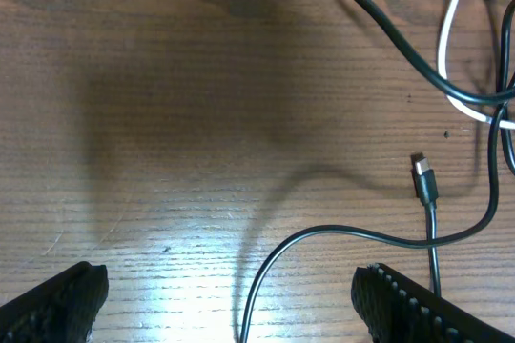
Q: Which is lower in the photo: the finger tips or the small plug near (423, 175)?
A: The finger tips.
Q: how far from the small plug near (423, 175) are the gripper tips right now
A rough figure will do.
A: About 0.12 m.
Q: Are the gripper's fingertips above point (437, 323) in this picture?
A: Yes.
